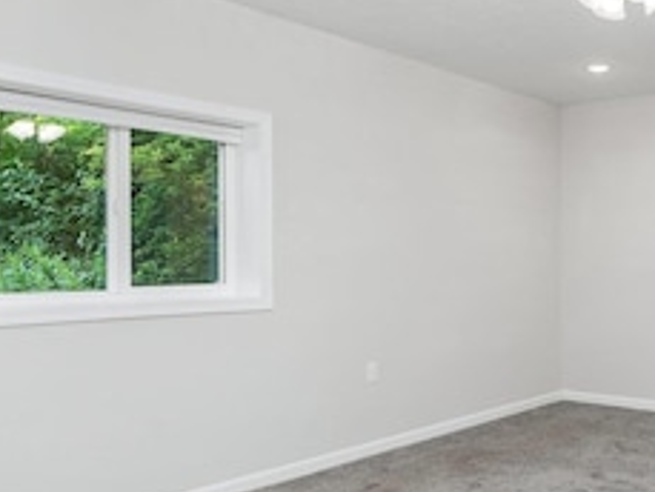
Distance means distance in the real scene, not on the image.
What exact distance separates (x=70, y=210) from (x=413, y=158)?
6.54ft

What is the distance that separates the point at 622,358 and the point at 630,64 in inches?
90.7

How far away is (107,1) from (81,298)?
1.31 m

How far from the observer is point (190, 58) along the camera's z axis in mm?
3973

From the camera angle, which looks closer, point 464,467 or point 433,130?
point 464,467

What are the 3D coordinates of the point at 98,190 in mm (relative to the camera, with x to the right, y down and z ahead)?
(-978, -255, 3955)

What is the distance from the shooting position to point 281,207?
4308mm

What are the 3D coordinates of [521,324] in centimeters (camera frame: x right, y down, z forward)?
(148, 60, 565)

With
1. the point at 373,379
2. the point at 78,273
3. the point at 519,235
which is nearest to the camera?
the point at 78,273

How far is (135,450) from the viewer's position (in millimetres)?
3813

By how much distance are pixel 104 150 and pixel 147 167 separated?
0.21m

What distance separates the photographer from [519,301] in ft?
18.5

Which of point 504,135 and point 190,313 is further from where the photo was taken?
point 504,135

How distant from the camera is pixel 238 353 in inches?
164

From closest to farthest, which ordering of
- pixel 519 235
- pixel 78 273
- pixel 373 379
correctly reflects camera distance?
1. pixel 78 273
2. pixel 373 379
3. pixel 519 235

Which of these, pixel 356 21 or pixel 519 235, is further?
pixel 519 235

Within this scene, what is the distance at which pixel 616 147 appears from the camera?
557 cm

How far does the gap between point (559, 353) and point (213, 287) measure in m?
3.01

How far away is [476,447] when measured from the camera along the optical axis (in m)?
4.66

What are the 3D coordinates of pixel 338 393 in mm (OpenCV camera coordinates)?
(103, 851, 4555)

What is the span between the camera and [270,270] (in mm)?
4254

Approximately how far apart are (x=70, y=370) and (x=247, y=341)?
84cm

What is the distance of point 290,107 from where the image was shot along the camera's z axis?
434cm
